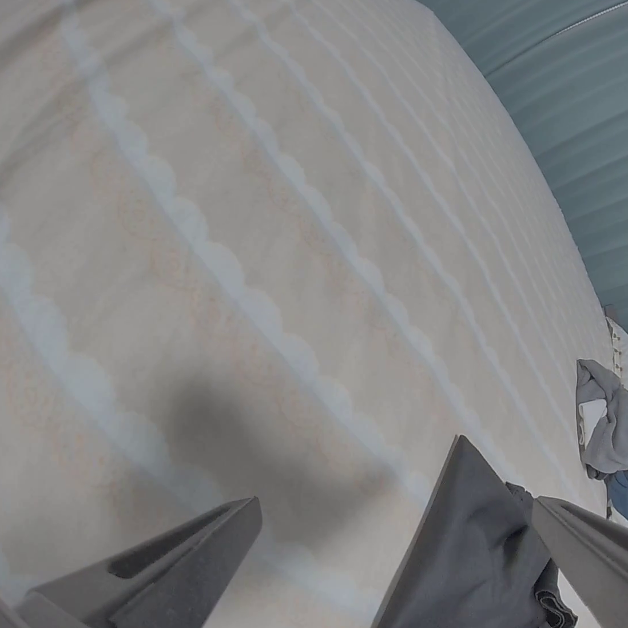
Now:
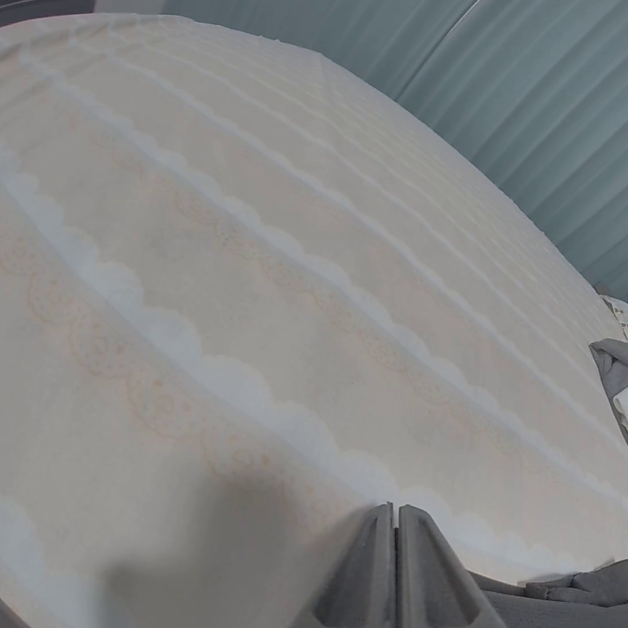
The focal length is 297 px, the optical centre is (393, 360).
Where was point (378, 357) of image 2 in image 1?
[466, 341]
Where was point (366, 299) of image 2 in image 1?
[465, 305]
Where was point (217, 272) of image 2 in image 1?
[410, 277]
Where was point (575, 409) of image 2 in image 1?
[550, 401]
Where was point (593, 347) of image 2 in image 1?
[579, 362]
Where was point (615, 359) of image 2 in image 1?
[592, 377]
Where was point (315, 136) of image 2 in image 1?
[442, 151]
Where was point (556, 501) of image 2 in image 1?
[524, 446]
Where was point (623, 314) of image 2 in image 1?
[619, 341]
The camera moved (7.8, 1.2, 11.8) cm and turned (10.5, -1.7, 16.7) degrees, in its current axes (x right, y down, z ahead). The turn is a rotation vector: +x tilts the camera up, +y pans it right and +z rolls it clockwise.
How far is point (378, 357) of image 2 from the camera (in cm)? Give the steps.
Match in image 1: (466, 341)
Lens distortion: small
Corrected for the turn = (466, 341) rotated by (-10.5, 1.7, -16.7) degrees = (474, 373)
Shift in x = 474 - 378 = 96 px
Pixels from centre = 474 - 393 = 81 px
Depth = (focal length * move right - pixels from centre * move ahead) / shift = (297 * 7.8 - 81 * 11.8) / 96 = (2316.6 - 955.8) / 96 = 1360.8 / 96 = 14.2 cm
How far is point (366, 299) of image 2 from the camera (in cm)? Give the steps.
Match in image 1: (465, 305)
Lens distortion: small
Corrected for the turn = (465, 305) rotated by (-10.5, 1.7, -16.7) degrees = (462, 340)
Shift in x = 462 - 366 = 96 px
Pixels from centre = 462 - 393 = 69 px
Depth = (focal length * move right - pixels from centre * move ahead) / shift = (297 * 7.8 - 69 * 11.8) / 96 = (2316.6 - 814.2) / 96 = 1502.4 / 96 = 15.7 cm
